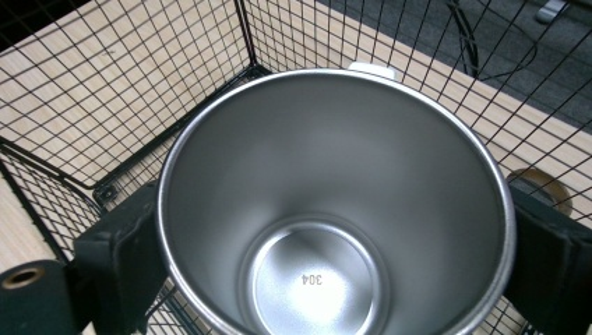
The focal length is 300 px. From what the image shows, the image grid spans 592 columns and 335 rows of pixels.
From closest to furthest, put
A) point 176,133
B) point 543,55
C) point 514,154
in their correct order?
point 514,154 < point 176,133 < point 543,55

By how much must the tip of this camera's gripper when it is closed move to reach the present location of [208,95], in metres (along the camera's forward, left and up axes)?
(0.206, 0.100, 0.082)

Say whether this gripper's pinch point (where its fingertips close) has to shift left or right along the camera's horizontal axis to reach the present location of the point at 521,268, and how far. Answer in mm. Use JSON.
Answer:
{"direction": "right", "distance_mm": 42}

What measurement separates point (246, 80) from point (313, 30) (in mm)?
106

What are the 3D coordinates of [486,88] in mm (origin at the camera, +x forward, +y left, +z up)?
(301, -191, 78)

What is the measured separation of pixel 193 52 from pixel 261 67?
0.088m

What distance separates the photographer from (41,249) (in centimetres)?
25.1

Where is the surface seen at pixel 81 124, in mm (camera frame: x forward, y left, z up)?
(309, 219, 43)

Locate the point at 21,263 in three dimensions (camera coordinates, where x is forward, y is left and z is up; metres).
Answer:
(0.246, 0.224, -0.078)

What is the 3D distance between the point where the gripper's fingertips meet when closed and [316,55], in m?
0.232

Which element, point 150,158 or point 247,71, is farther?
point 247,71

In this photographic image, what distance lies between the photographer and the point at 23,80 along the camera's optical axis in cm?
34.5

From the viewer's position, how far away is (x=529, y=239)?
0.065 m

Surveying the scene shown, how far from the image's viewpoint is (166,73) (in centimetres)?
33.6

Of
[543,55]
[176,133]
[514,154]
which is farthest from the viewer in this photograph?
[543,55]

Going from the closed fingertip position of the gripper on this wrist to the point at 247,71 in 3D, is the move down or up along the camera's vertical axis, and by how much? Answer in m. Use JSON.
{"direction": "up", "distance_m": 0.110}

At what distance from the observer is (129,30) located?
0.380 meters

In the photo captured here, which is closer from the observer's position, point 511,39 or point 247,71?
point 247,71

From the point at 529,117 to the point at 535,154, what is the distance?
0.040 m

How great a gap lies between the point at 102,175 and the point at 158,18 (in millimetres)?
223

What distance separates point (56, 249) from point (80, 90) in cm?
25.5

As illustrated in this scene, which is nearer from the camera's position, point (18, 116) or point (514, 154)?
point (514, 154)

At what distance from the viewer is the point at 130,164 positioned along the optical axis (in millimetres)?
282

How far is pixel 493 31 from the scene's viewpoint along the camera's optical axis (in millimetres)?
1226

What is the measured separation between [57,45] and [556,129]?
552mm

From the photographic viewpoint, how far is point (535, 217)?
0.065 m

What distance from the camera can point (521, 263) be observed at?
0.068 meters
